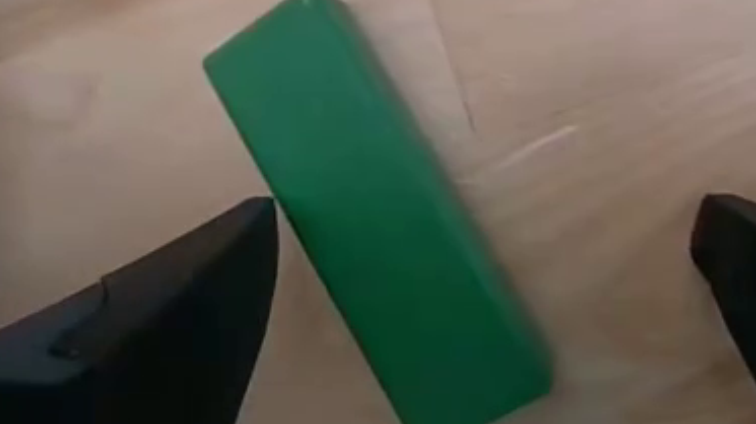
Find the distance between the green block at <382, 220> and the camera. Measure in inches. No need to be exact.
4 in
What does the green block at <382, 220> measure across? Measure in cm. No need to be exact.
3 cm
